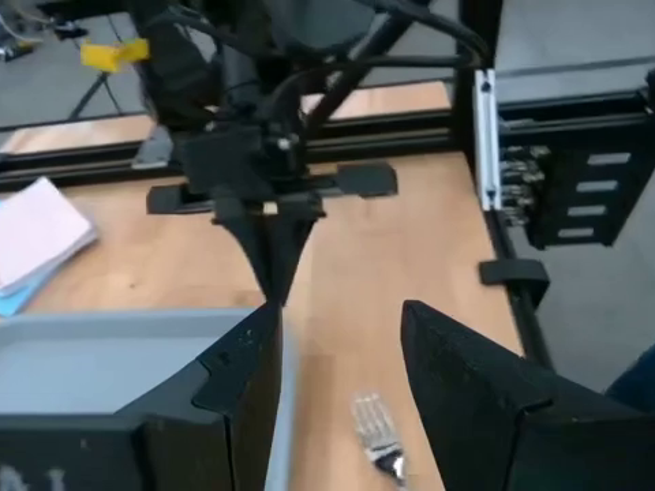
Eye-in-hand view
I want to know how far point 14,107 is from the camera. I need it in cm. That's 280.0 cm.
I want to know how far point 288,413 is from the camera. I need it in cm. That's 33.8 cm.
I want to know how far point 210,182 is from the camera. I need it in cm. That's 26.5 cm.
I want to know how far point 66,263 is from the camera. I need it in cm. That's 51.6 cm.
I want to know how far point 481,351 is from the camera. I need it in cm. That's 7.8 cm.
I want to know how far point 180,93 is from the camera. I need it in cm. That's 49.4 cm.
